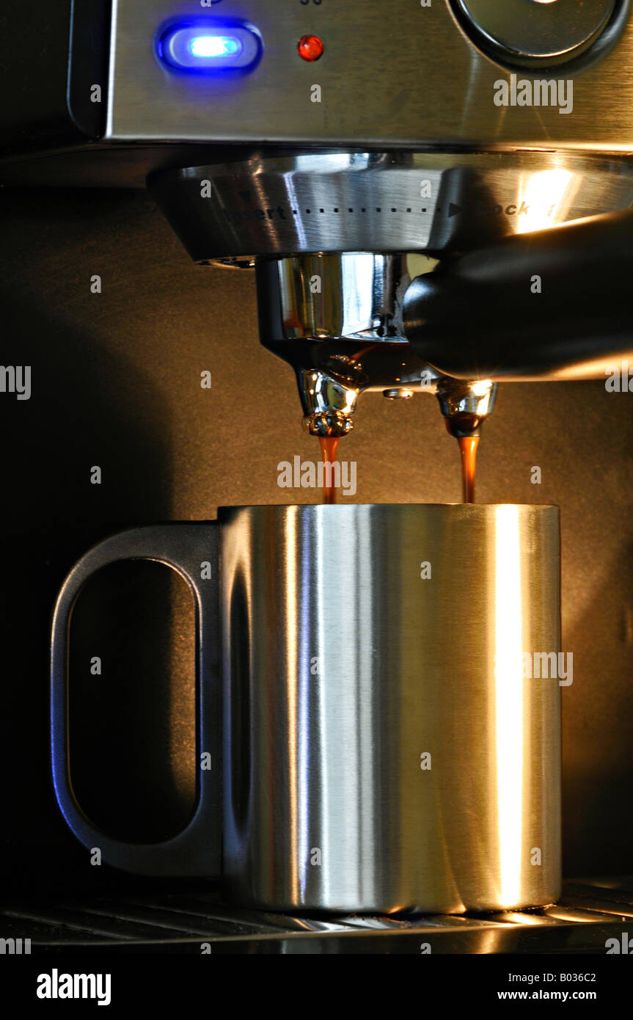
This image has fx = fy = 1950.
Operator: Would the mug handle at x=207, y=669 go between two walls 1.9 cm apart?
A) Yes
B) No
Robot: B
Operator: Camera-to-mug handle at x=207, y=669 range?
A) 16.7 cm
B) 10.3 cm
C) 27.1 cm
D) 43.9 cm
Robot: D
Operator: Say which is physically larger, the mug handle at x=207, y=669 or the blue indicator light at x=210, y=46.
A) the blue indicator light
B) the mug handle
Robot: B
Operator: What is the Euclidean distance between the mug handle at x=207, y=669 and the brushed metal mug at x=358, y=708?
A) 4.3 cm
B) 1.4 cm
C) 2.4 cm
D) 7.8 cm
Robot: A
